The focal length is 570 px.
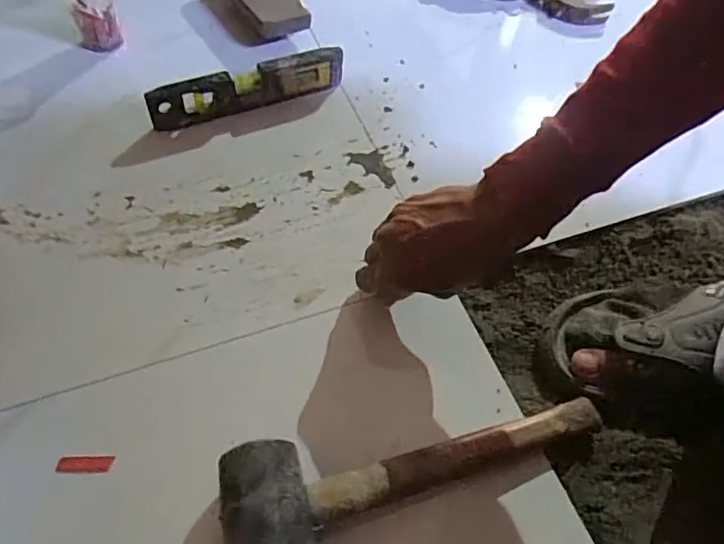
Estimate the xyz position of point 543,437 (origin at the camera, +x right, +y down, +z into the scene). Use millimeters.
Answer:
(129, 118, 410)

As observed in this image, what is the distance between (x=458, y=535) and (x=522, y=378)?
0.134 meters

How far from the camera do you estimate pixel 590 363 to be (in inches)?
17.82

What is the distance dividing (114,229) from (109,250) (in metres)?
0.023

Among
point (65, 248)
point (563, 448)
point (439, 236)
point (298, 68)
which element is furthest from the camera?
point (298, 68)

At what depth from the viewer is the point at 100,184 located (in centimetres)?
53.7

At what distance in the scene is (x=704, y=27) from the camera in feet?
1.033

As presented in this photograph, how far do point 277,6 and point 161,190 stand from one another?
0.268 m

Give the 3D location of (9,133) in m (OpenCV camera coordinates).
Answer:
(-0.350, -0.137, 0.569)

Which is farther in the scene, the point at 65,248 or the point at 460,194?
the point at 65,248

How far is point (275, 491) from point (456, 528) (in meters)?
0.136

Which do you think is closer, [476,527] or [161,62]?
[476,527]

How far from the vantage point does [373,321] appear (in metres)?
0.480

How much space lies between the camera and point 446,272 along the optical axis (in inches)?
15.88

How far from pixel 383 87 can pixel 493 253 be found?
32.4 cm

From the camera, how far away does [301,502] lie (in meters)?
0.351

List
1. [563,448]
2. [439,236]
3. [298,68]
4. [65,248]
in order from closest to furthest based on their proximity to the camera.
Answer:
[439,236], [563,448], [65,248], [298,68]

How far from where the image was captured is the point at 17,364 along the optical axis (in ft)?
1.417

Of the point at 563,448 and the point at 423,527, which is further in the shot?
the point at 563,448

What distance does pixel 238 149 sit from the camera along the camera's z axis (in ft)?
1.873

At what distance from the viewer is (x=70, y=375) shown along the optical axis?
0.431 m

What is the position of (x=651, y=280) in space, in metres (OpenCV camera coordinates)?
(0.273, 0.008, 0.541)

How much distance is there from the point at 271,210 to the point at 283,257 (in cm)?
5.5
